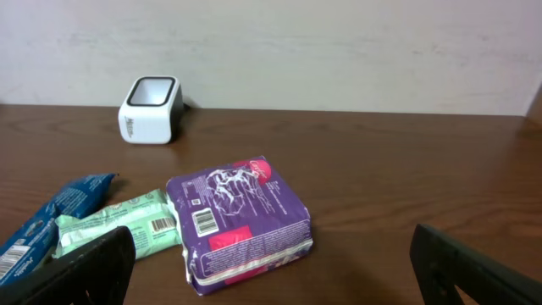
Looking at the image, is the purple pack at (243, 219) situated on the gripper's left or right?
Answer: Left, as far as I can tell.
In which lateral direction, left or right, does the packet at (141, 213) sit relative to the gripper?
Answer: Going by the photo, left.
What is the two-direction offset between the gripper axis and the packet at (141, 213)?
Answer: Aligning the claw with the packet at (141, 213) in the gripper frame takes 13.5 centimeters to the left and 10.9 centimeters down.
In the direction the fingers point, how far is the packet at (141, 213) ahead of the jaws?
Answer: Approx. 16.4 centimeters.
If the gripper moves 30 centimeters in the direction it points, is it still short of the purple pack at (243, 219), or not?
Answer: no
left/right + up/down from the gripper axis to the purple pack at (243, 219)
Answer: Move the gripper 2.4 centimeters to the left and 9.1 centimeters down.
